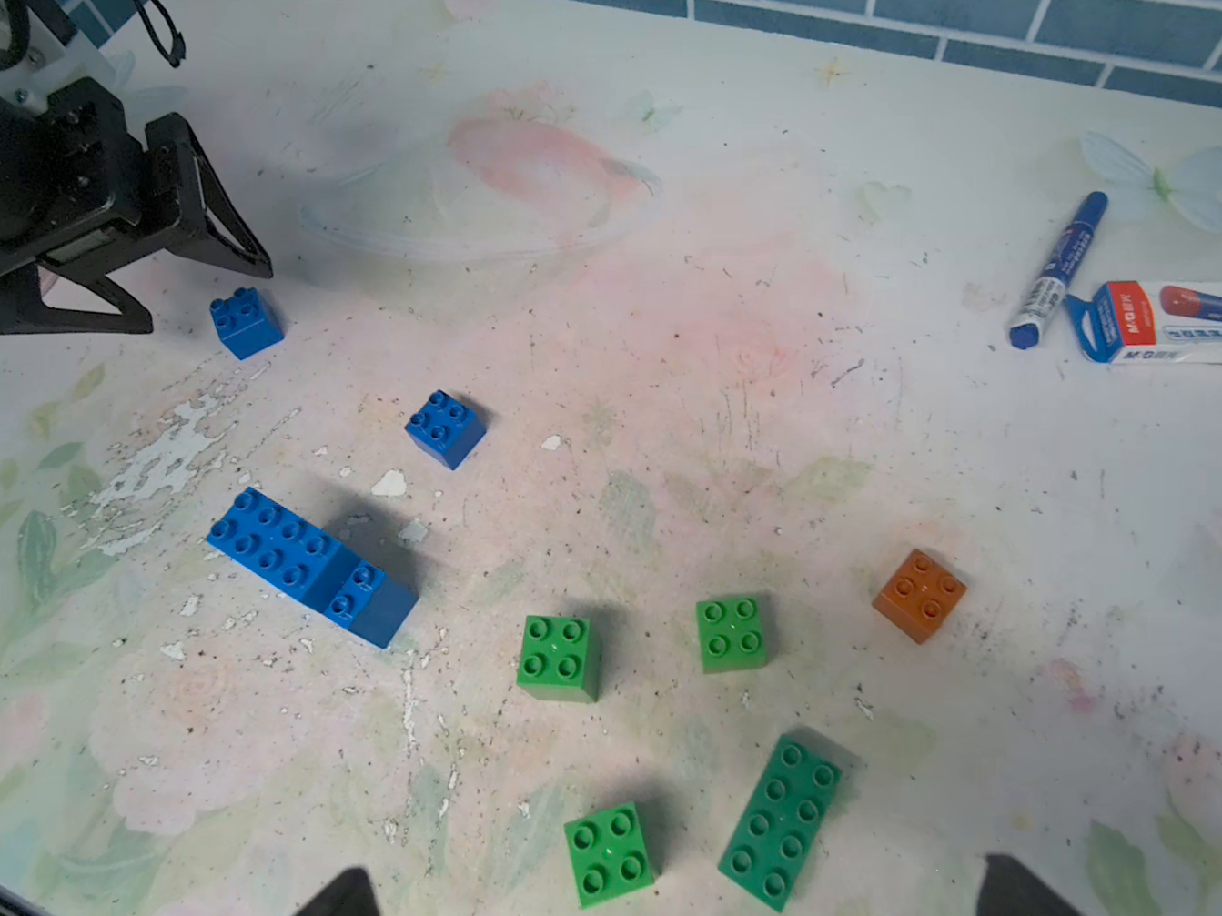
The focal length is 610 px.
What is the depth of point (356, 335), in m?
0.424
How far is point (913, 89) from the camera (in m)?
0.479
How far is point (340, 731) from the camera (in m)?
0.322
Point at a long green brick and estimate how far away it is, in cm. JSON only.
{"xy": [783, 821], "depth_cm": 27.4}
